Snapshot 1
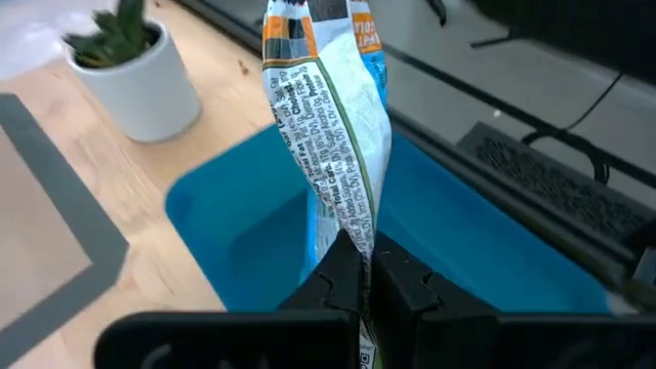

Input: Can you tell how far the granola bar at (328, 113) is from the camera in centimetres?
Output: 8.4
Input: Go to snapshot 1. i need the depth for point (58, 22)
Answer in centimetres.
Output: 37.1
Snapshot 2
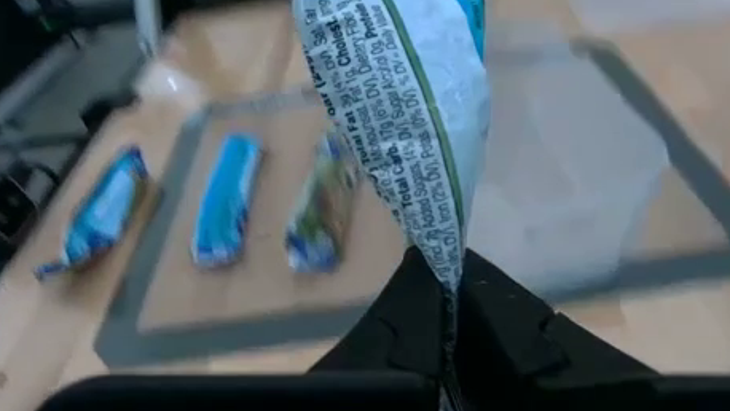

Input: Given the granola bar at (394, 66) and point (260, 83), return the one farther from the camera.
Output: point (260, 83)
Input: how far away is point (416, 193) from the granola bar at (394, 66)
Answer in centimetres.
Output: 2.2
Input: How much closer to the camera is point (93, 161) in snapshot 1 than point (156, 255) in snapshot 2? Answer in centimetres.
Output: 10.0
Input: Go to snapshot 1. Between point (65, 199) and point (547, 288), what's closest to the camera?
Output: point (547, 288)
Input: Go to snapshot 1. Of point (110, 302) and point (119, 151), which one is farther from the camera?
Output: point (119, 151)
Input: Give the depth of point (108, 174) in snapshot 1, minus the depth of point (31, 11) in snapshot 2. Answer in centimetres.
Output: -48.9
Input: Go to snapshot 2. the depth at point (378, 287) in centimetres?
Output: 32.0
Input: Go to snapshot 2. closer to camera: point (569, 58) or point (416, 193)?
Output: point (416, 193)
